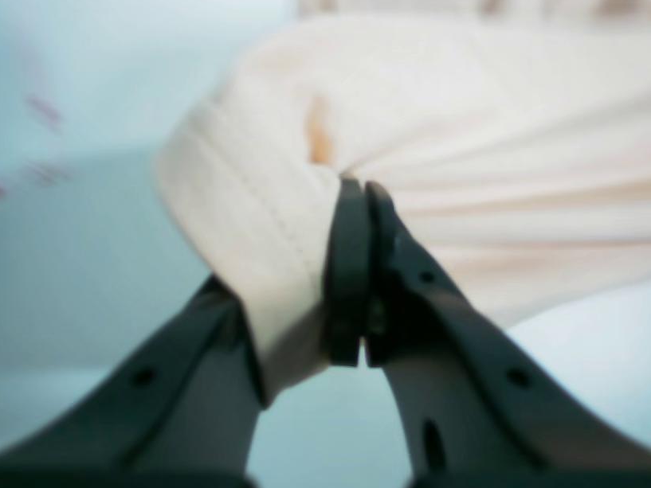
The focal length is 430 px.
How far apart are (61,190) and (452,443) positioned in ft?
1.008

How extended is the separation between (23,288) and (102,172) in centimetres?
9.8

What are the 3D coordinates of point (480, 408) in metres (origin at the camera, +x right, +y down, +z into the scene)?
(0.022, 0.023, 0.061)

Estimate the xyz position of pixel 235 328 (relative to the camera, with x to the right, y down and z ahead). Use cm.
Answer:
(-1.7, 1.6, 8.4)

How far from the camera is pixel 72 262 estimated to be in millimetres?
295

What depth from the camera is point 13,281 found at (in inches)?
11.88

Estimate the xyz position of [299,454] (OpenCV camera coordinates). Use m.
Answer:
(-0.016, 0.129, 0.267)

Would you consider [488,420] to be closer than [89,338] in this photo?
Yes

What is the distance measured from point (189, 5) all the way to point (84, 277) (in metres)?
0.191

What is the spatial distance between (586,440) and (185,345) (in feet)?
0.194

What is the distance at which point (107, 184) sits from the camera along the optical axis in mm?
290

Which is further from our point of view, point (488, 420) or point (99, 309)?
point (99, 309)

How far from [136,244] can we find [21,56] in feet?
0.511

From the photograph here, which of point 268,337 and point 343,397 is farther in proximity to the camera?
point 343,397

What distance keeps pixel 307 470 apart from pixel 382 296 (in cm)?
21.1

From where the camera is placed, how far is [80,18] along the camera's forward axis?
0.291 meters

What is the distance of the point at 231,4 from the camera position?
0.898ft

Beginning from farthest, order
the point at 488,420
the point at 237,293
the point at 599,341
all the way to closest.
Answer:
1. the point at 599,341
2. the point at 237,293
3. the point at 488,420

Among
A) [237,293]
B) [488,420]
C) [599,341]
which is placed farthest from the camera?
[599,341]

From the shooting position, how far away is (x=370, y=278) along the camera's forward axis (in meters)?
0.095

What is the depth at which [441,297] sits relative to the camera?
3.23 inches

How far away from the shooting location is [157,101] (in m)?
0.283

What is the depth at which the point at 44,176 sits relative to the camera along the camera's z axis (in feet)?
0.976
